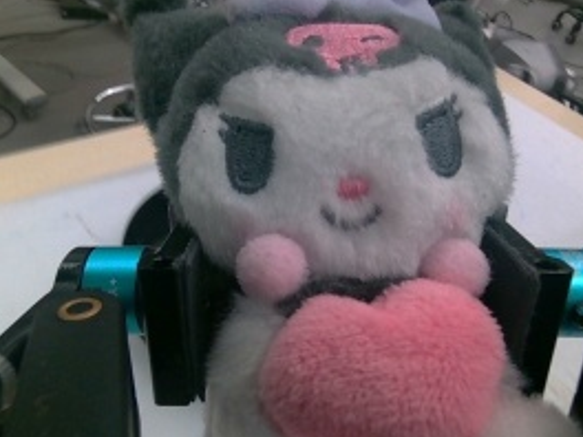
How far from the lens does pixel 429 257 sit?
8.4cm

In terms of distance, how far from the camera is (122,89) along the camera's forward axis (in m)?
1.501

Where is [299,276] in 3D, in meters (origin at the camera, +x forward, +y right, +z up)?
(0.080, 0.001, -0.010)

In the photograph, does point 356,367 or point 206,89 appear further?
point 206,89

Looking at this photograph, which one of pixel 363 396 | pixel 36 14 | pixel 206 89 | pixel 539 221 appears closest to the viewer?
pixel 363 396

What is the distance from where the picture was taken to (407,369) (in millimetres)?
64

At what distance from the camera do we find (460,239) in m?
0.086

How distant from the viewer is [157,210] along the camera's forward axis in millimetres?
319

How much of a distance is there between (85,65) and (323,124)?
1795 mm

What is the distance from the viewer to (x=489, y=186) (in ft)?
0.291

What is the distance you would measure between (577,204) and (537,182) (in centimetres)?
4.1

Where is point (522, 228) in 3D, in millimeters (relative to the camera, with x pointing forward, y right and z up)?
(415, 200, -9)

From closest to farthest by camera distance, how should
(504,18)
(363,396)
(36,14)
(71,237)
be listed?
1. (363,396)
2. (71,237)
3. (36,14)
4. (504,18)

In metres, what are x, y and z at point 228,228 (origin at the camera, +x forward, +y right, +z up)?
(0.083, -0.011, -0.002)

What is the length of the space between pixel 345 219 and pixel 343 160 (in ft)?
0.033

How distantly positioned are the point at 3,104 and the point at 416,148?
1.609 metres

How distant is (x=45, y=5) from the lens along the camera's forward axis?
1905mm

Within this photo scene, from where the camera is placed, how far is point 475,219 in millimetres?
88

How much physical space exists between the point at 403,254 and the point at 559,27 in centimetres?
370.3

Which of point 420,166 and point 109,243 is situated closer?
point 420,166

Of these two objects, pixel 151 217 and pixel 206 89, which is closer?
pixel 206 89

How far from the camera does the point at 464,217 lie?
0.087m

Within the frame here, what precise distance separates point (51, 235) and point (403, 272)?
28.6cm
